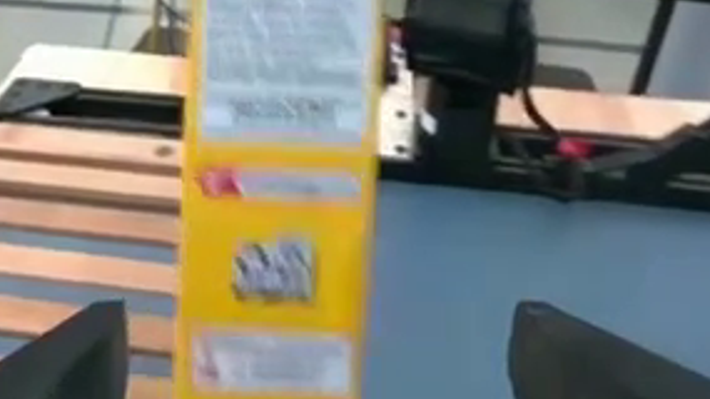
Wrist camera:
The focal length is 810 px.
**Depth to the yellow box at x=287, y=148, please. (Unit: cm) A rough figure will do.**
It's roughly 17 centimetres from the lens.

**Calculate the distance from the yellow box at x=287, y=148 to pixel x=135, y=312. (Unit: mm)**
My estimate is 126 millimetres.

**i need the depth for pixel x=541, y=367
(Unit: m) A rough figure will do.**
Roughly 0.10 metres.

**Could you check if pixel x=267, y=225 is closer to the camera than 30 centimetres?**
yes

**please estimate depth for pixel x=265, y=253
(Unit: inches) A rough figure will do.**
Around 7 inches.

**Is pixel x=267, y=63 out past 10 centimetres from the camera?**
yes

